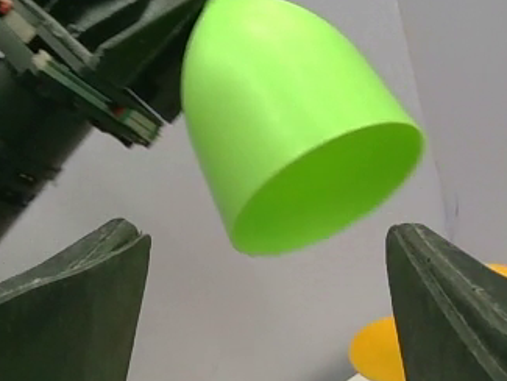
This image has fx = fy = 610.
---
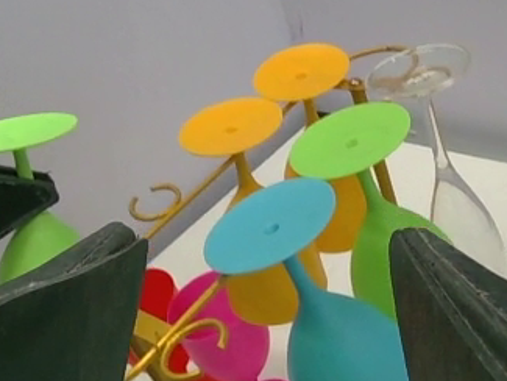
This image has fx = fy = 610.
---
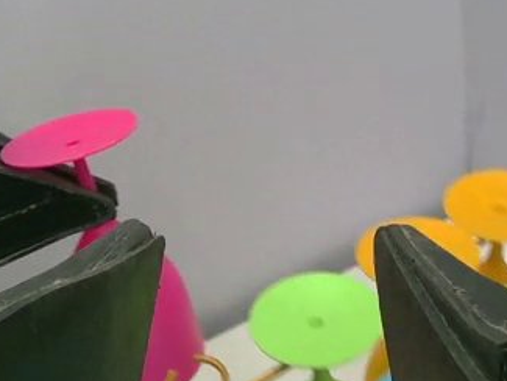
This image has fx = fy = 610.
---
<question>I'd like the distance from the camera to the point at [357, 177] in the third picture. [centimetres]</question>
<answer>90.1cm.</answer>
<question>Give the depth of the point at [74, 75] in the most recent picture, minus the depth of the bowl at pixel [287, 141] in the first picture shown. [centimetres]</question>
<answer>46.2cm.</answer>
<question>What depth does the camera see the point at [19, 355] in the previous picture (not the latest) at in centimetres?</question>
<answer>8.2cm.</answer>
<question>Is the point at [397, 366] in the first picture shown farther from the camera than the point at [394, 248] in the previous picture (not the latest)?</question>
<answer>Yes.</answer>
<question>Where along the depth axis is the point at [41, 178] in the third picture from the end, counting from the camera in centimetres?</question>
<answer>30.6cm.</answer>
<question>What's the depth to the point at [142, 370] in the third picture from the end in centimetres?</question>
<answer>78.6cm.</answer>
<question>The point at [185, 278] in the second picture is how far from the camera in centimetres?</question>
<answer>85.9cm.</answer>
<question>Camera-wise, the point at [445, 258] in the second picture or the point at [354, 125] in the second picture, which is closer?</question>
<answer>The point at [445, 258] in the second picture.</answer>
